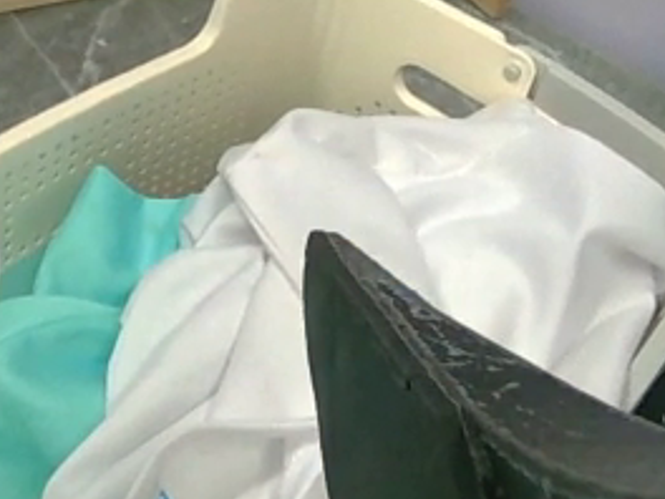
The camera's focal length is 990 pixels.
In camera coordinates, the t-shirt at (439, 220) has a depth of 436 millimetres.
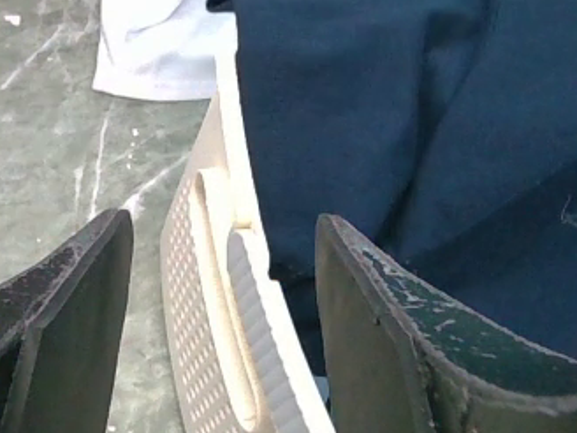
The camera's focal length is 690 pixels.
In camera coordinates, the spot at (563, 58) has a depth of 324 millimetres.
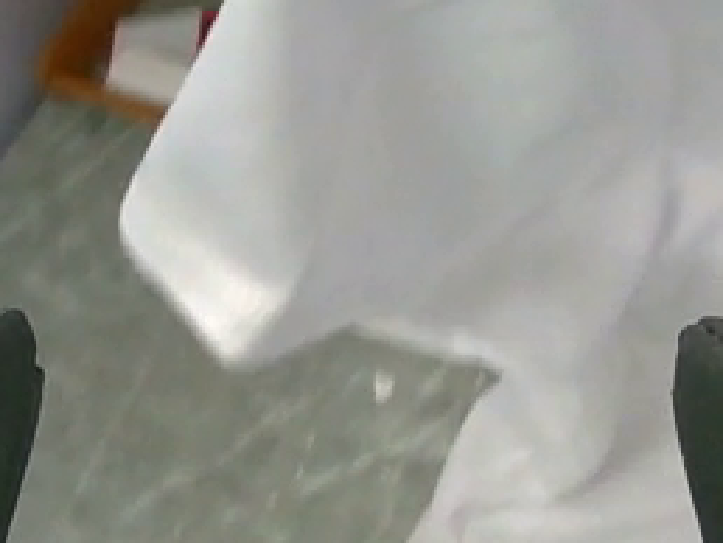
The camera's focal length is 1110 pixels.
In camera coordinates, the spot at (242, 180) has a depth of 215 millimetres.
